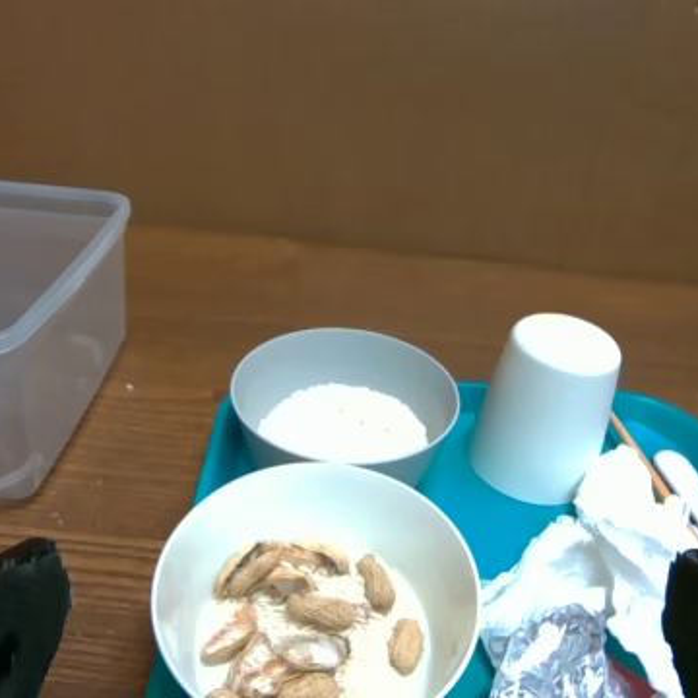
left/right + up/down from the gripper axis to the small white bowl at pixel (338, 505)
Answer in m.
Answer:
left by 0.013 meters / down by 0.114 meters
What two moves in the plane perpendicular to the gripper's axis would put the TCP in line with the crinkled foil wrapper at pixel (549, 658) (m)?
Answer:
right by 0.068 meters / down by 0.133 meters
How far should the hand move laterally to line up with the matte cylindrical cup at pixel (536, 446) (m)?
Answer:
right by 0.086 meters
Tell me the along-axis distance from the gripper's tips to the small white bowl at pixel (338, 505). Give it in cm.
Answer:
roughly 15.2 centimeters
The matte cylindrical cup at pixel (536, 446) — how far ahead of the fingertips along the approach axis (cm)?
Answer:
roughly 19.9 centimeters
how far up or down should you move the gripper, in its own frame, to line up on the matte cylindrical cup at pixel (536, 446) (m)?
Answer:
down by 0.114 meters
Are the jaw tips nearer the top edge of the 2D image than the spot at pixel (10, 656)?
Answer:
yes
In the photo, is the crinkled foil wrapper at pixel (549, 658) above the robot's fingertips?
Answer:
no
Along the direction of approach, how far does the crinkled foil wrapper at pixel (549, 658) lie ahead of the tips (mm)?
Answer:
roughly 88 millimeters
